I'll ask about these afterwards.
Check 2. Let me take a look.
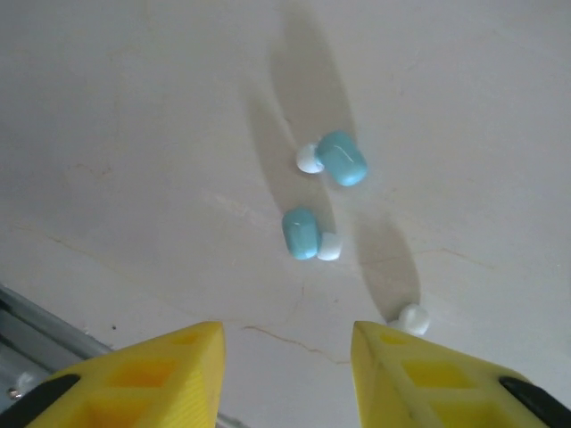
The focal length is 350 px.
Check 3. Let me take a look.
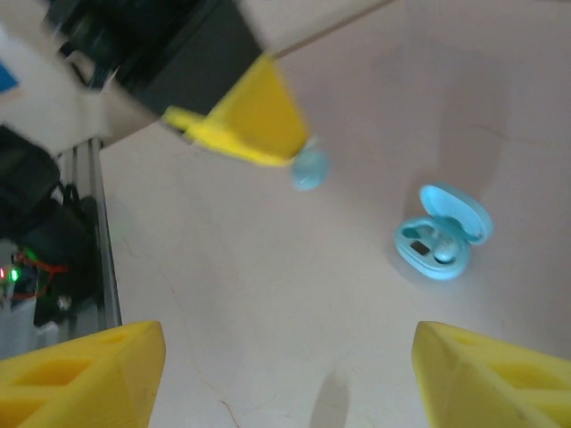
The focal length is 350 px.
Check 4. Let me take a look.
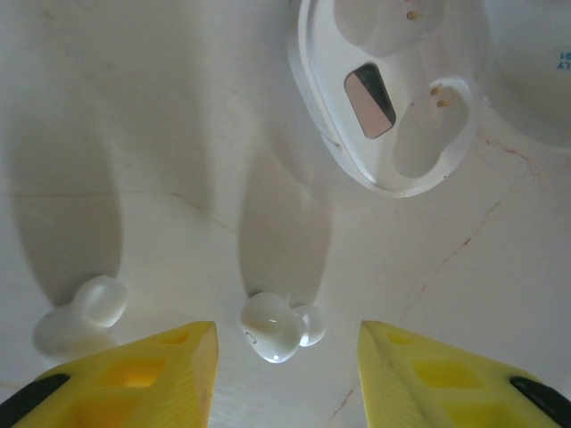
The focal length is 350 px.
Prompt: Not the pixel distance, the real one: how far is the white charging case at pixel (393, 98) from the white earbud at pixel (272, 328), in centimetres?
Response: 6.5 cm

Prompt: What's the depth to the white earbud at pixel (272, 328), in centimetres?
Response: 9.4 cm

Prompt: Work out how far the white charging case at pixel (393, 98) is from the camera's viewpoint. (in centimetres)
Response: 7.7 cm

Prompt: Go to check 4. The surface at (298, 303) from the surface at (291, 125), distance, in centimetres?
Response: 5.6 cm

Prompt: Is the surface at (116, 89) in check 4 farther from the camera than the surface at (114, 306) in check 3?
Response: No

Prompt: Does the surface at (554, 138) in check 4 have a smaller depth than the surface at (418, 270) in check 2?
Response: Yes

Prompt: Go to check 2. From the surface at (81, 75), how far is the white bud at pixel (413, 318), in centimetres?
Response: 18.7 cm

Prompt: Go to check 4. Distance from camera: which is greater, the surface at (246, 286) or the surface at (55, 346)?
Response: The surface at (246, 286)

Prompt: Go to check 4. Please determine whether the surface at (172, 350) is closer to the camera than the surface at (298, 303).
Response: Yes

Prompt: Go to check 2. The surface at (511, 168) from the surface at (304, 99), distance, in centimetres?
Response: 8.1 cm

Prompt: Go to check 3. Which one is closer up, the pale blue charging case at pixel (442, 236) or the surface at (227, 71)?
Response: The surface at (227, 71)

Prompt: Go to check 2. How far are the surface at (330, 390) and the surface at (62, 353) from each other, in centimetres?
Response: 17.8 cm

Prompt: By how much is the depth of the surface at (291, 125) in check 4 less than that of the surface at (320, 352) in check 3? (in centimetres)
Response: 16.1 cm

